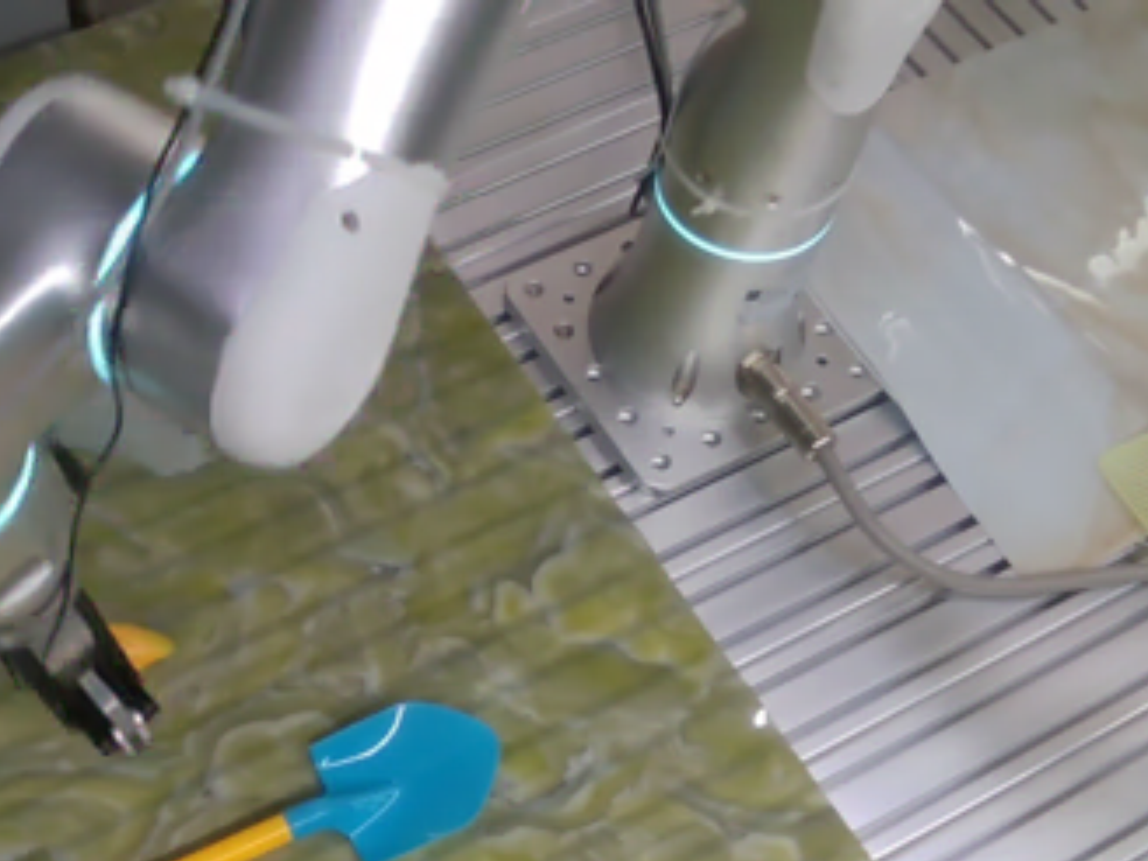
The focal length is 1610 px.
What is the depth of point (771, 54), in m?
0.945
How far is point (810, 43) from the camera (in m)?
0.914
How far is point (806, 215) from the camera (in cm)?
105.2
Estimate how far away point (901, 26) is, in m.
0.917
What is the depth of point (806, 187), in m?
1.025
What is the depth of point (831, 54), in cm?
91.3
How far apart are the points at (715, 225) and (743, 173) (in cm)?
5.1
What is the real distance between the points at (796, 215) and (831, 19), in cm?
17.4
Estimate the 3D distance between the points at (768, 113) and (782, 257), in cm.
13.0
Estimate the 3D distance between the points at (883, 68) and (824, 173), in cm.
8.2
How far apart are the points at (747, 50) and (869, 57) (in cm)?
7.3
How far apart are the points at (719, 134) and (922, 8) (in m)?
0.138
